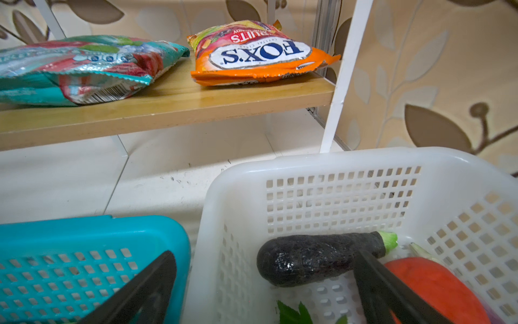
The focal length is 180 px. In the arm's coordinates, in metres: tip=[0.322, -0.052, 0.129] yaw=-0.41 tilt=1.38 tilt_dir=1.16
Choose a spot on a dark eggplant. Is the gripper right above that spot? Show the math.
Dark eggplant: at (316, 259)
Spot straight below the gripper: (262, 321)
Offset right in the picture ≈ 0.050 m
Offset up in the picture ≈ 0.035 m
Picture right, in the arm's axes = (cos(yaw), sin(yaw)) = (cos(-0.41), sin(-0.41)) = (0.917, -0.399)
Picture up, in the arm's axes = (-sin(yaw), cos(yaw)) = (0.399, 0.917)
Move = offset right * picture right + offset up * picture up = 0.050 * (0.917, -0.399) + 0.035 * (0.399, 0.917) = (0.060, 0.012) m
Goal = tip + move = (0.322, -0.052) + (0.060, 0.012) = (0.382, -0.040) m
Distance to move = sqrt(0.060^2 + 0.012^2) = 0.061 m
Lined up (within 0.02 m)? 0.061 >= 0.02, so no
